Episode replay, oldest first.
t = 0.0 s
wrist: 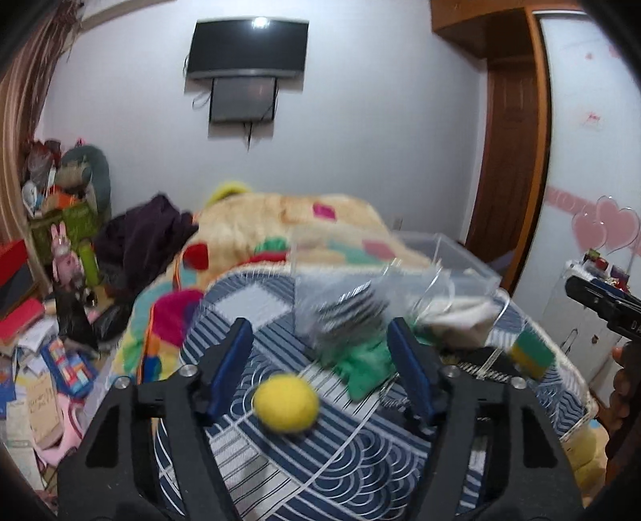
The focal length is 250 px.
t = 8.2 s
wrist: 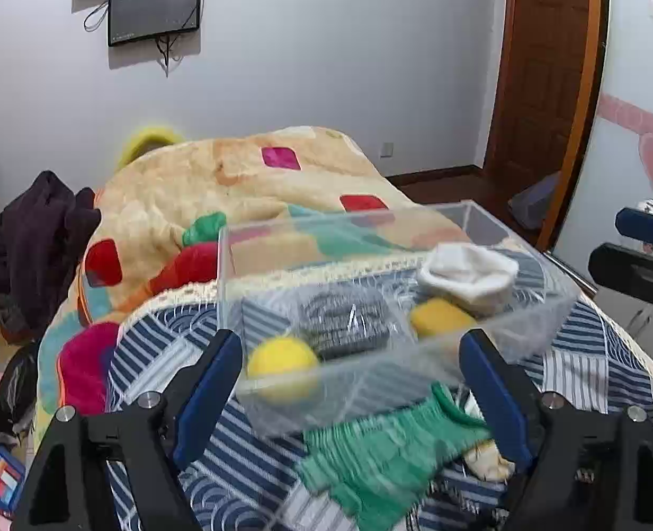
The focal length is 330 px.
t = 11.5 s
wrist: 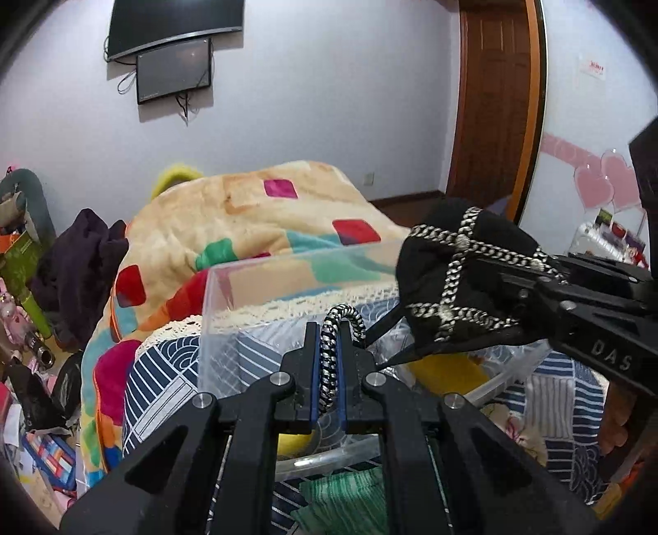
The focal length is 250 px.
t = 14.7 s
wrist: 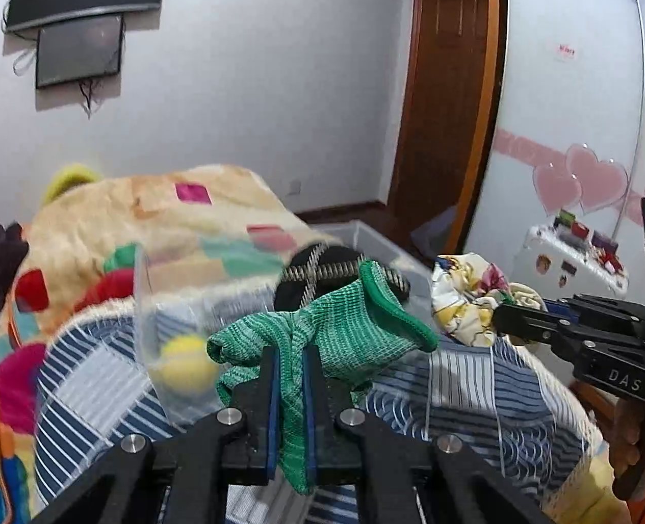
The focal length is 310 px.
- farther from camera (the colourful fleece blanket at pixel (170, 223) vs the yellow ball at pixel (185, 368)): The colourful fleece blanket
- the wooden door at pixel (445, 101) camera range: 177.5 cm
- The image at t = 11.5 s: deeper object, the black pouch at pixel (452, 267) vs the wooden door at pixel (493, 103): The wooden door
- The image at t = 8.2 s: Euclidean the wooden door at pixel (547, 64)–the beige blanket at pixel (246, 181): 190.9 cm
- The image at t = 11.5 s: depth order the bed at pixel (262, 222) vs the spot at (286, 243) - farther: The bed at pixel (262, 222)
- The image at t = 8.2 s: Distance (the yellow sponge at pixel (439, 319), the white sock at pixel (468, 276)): 4.7 cm
